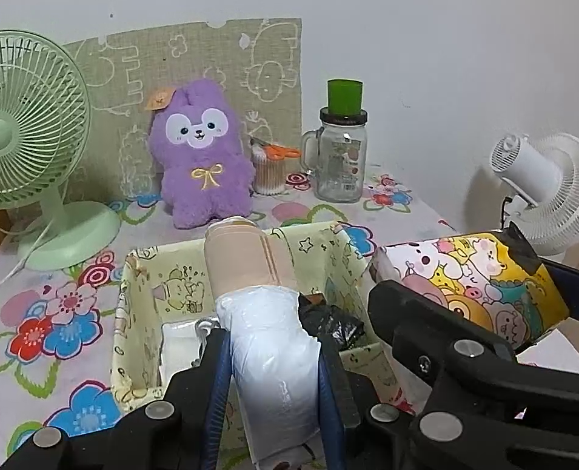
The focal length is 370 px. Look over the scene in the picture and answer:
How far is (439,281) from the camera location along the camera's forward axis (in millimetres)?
112

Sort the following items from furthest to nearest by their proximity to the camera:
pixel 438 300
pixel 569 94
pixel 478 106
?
pixel 569 94 → pixel 478 106 → pixel 438 300

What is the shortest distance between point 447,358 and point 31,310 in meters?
0.463

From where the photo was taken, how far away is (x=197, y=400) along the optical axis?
0.082 metres

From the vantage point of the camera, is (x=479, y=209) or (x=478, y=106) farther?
(x=479, y=209)

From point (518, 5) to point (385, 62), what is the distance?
0.424 metres

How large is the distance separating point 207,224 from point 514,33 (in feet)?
2.666

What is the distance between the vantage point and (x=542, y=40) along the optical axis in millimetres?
697

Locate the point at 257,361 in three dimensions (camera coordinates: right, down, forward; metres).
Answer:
(-0.009, 0.038, 0.106)

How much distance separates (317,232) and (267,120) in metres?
0.348

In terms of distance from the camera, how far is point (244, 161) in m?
0.544

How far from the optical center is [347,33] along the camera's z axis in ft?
1.913

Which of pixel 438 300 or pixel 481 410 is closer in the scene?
pixel 481 410

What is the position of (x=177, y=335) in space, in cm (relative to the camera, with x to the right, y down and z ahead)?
(-10.8, 9.7, 33.9)

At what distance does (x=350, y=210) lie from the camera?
1.859 feet

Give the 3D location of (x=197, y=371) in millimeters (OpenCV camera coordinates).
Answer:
(-24, 37, 94)

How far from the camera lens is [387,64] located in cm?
63.5

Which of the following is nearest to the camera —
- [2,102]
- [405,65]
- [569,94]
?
[2,102]

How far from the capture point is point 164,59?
0.519 meters

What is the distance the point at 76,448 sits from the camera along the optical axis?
2.55 inches

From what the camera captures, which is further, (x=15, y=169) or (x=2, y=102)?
(x=15, y=169)

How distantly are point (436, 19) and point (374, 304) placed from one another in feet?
2.360

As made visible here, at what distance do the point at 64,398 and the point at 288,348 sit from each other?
29.1cm
